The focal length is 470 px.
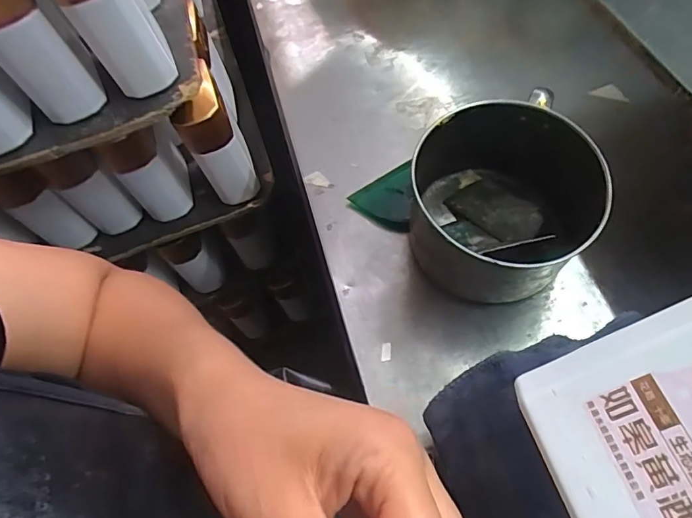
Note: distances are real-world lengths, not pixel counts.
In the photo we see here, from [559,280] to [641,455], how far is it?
227 millimetres

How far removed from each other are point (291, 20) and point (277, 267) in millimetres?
374

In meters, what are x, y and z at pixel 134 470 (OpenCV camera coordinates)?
(-0.085, 0.086, 0.199)

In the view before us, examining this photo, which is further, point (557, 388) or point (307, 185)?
point (307, 185)

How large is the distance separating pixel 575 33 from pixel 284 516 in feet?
1.766

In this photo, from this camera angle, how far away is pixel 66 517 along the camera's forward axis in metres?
0.168

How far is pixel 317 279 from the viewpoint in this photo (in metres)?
0.817

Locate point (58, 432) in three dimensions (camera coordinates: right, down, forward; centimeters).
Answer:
(-10.7, 6.5, 18.8)

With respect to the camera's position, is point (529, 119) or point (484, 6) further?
point (484, 6)

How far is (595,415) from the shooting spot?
0.160 metres

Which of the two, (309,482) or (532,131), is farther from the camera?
(532,131)

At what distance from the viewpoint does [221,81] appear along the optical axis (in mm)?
745

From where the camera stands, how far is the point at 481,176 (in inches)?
15.73

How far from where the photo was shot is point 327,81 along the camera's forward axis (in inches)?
19.71

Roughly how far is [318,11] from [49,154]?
324 mm

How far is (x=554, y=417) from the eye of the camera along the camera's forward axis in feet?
0.548

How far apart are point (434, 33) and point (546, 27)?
14.4cm

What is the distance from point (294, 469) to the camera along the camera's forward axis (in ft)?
0.508

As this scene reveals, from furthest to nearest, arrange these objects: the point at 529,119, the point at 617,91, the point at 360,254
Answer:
the point at 617,91 → the point at 360,254 → the point at 529,119

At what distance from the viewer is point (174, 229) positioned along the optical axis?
24.44 inches

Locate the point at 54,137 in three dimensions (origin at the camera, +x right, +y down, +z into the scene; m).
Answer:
(-0.266, -0.112, 0.459)

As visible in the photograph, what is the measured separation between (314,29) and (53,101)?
0.904 feet

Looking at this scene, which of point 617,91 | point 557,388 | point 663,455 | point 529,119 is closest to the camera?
point 663,455
